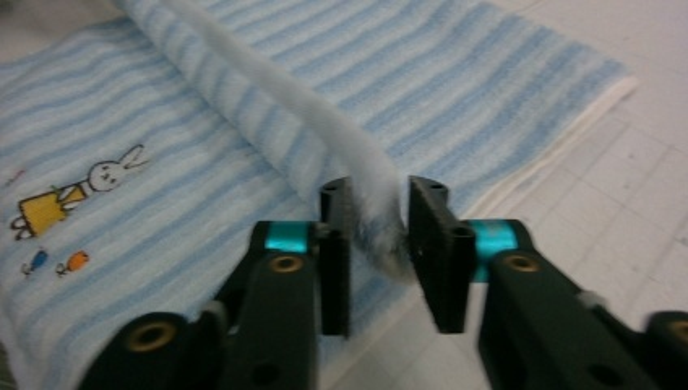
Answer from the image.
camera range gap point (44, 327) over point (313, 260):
56mm
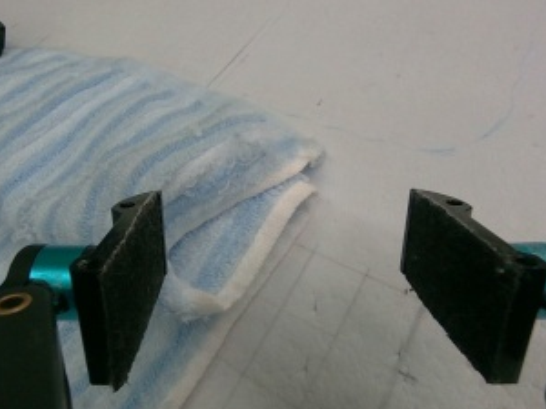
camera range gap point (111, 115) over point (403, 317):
48mm
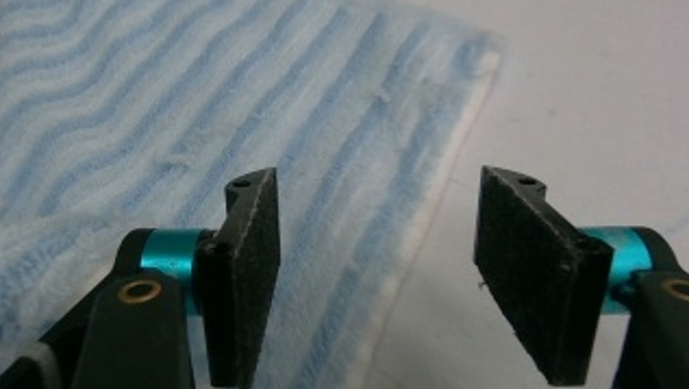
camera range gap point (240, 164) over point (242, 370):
76mm
